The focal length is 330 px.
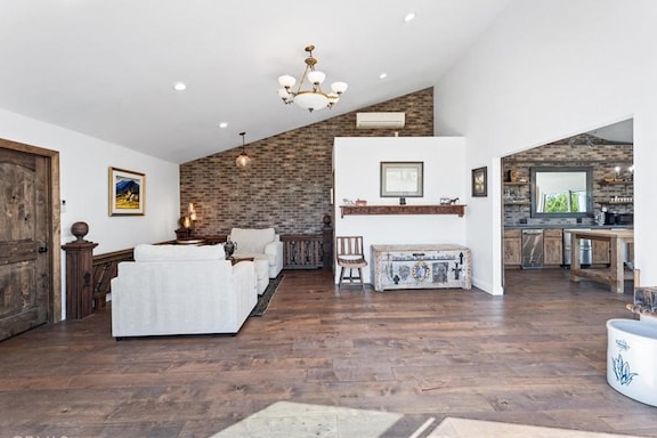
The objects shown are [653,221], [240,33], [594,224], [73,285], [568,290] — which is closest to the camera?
[653,221]

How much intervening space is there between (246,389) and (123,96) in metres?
3.32

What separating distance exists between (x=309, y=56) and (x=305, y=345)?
330 centimetres

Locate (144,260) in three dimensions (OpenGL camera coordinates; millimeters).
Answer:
(-1797, -401, -3252)

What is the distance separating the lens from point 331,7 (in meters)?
3.19

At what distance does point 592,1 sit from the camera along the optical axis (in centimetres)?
284

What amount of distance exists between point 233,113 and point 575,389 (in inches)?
204

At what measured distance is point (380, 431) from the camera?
189 cm

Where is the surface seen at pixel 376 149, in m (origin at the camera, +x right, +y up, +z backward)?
(0.82, 1.17, -5.53)

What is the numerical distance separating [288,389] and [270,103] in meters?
4.23

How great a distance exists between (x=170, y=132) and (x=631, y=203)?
30.4ft

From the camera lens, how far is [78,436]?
189 cm

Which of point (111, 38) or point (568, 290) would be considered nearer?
point (111, 38)

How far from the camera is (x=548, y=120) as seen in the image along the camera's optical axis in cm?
352

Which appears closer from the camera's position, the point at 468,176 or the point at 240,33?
the point at 240,33

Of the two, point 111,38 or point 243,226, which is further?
point 243,226

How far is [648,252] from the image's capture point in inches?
94.8

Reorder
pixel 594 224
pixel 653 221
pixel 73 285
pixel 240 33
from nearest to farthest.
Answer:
pixel 653 221 < pixel 240 33 < pixel 73 285 < pixel 594 224

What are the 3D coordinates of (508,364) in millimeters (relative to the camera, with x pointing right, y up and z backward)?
(1423, -1148, -2633)

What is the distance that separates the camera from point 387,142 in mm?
5530

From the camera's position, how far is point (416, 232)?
565 cm

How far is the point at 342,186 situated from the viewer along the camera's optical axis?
18.2 ft

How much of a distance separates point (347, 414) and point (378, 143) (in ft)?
14.2
